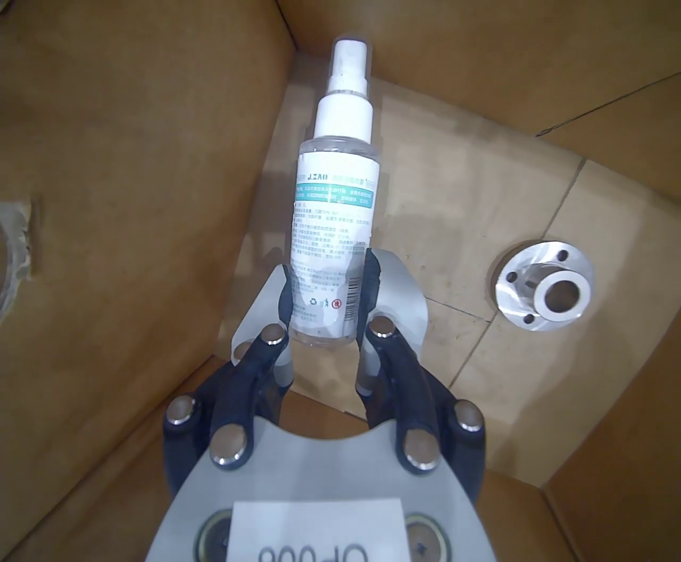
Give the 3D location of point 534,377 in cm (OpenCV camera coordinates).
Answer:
(13.6, 7.2, 16.3)

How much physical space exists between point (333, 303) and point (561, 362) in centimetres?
16.4

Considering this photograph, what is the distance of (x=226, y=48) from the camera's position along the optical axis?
0.316ft

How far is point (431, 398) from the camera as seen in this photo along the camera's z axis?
2.72 inches

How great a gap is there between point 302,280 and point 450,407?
0.236 ft

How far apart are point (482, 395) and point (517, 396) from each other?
24 millimetres

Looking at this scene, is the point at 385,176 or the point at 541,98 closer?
the point at 541,98

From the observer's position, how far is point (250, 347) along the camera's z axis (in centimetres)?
8.0

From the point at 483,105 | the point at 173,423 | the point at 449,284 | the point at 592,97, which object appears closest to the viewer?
the point at 173,423

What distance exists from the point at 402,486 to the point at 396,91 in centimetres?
17.7

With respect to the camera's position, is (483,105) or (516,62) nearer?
(516,62)

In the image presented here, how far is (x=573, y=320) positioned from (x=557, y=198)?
77mm

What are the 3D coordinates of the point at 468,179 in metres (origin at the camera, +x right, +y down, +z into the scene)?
(0.078, -0.053, 0.144)

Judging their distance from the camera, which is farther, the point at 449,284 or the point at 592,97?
the point at 449,284

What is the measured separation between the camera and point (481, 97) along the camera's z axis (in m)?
0.121

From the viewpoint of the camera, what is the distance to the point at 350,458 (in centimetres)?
6.1

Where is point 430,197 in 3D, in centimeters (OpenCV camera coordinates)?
(5.8, -4.4, 15.1)

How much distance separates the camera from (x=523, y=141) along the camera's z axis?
13.7 cm

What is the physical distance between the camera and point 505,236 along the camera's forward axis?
0.481ft

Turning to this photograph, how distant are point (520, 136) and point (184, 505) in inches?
8.20

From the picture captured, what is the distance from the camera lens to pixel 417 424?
6.3cm

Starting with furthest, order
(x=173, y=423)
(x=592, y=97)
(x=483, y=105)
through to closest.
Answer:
(x=483, y=105)
(x=592, y=97)
(x=173, y=423)

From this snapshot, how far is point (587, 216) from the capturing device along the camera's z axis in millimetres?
136
